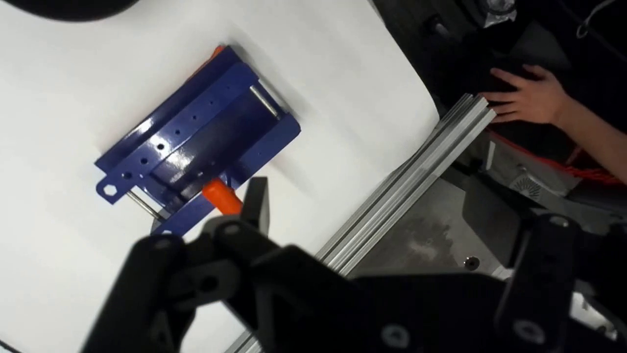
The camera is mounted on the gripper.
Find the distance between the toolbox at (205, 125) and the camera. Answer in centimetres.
About 40.8 centimetres from the camera.
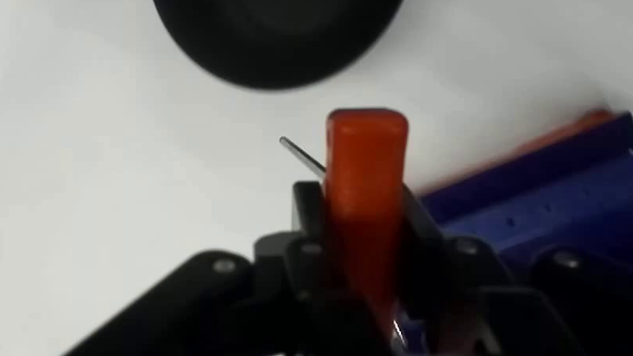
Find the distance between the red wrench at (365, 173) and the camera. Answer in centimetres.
About 14.4 centimetres from the camera.
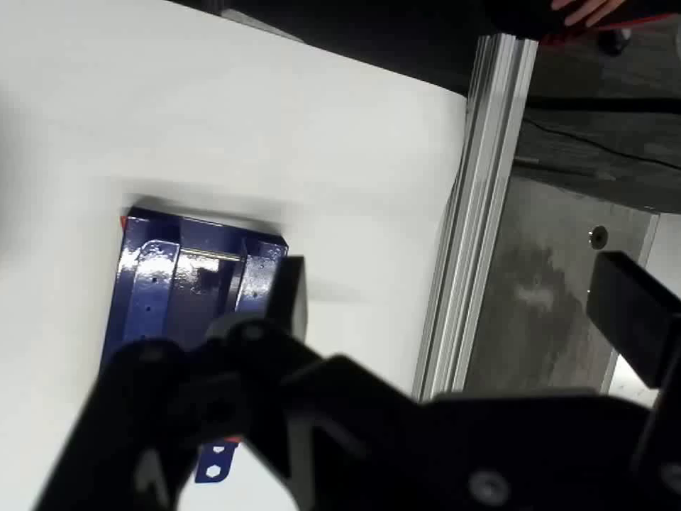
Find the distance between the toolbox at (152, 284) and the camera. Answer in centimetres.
About 41.9 centimetres from the camera.
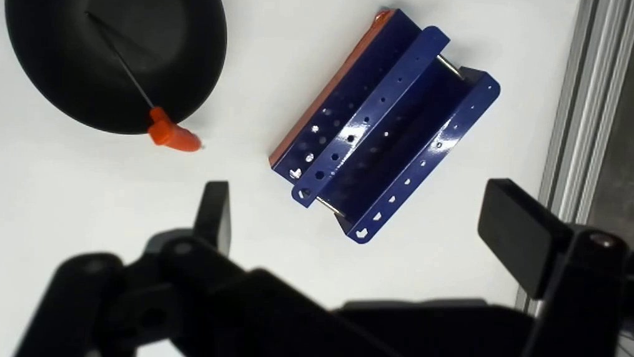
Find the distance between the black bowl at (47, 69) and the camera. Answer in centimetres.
About 37.8 centimetres from the camera.
